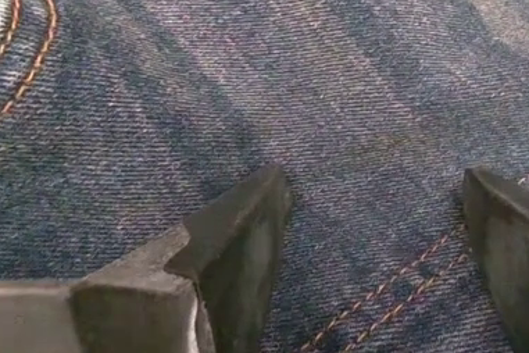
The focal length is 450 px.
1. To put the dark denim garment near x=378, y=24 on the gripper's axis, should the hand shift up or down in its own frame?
The gripper should go up.
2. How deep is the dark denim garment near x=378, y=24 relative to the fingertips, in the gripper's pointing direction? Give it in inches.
The dark denim garment near x=378, y=24: 1.1 inches.
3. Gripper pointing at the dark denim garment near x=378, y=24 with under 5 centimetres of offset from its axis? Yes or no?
yes
